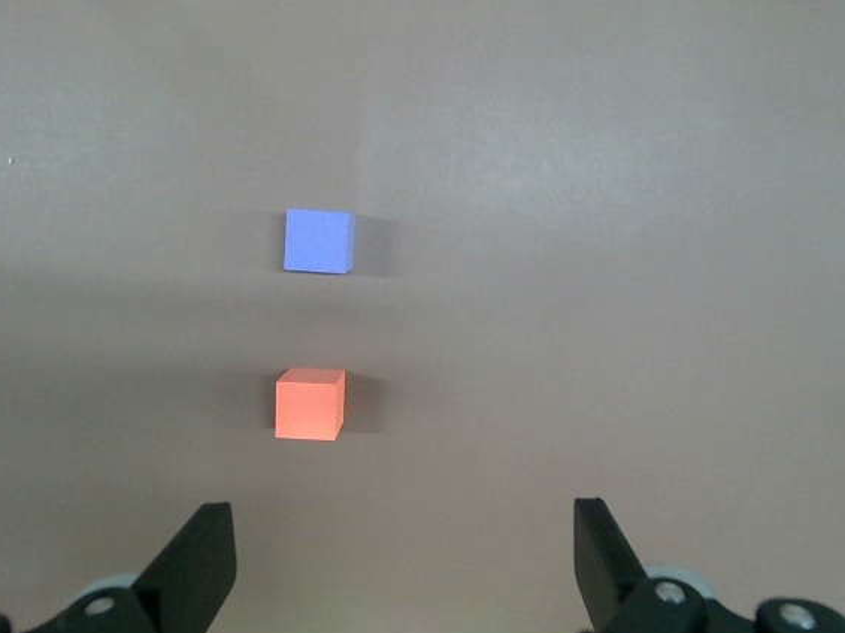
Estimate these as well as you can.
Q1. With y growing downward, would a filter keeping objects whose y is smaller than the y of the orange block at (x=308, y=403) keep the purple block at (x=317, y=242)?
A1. yes

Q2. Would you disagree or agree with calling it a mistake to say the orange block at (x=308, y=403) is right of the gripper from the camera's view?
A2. agree

